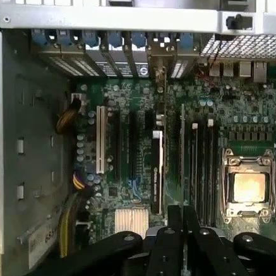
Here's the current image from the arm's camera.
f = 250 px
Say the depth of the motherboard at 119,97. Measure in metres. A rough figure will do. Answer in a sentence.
The motherboard at 119,97 has a depth from the camera of 0.33 m.

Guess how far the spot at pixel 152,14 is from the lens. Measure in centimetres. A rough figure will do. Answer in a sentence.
The distance between the lens and the spot at pixel 152,14 is 18 cm.

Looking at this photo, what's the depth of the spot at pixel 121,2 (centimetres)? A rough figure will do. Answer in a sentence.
The spot at pixel 121,2 lies at roughly 31 cm from the camera.

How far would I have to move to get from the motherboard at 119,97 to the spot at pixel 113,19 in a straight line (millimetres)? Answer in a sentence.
The distance from the motherboard at 119,97 to the spot at pixel 113,19 is 157 mm.

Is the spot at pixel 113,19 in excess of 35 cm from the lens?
nope

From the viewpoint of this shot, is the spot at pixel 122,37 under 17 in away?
yep

